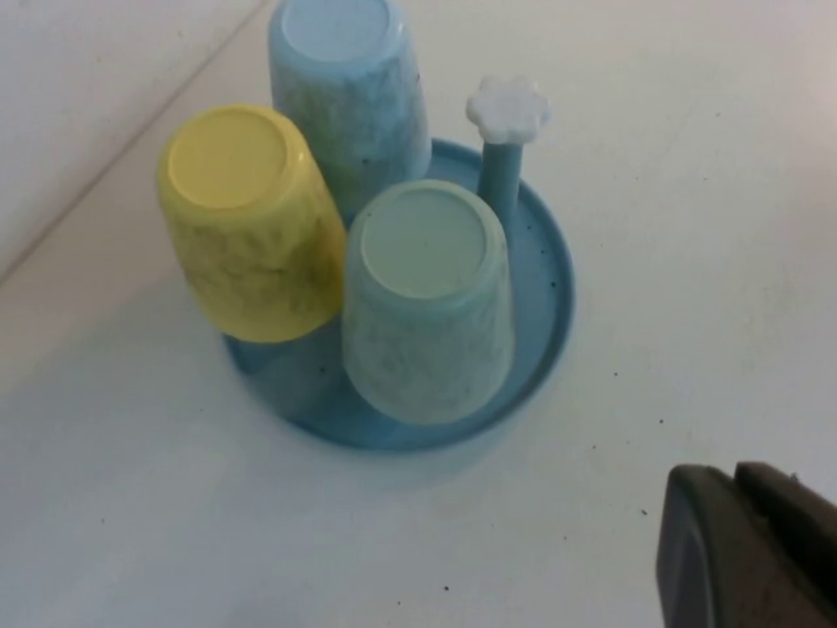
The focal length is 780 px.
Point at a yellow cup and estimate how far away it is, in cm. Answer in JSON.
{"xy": [256, 229], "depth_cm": 29.1}
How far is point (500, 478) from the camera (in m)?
0.386
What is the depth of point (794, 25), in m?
0.503
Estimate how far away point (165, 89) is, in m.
0.487
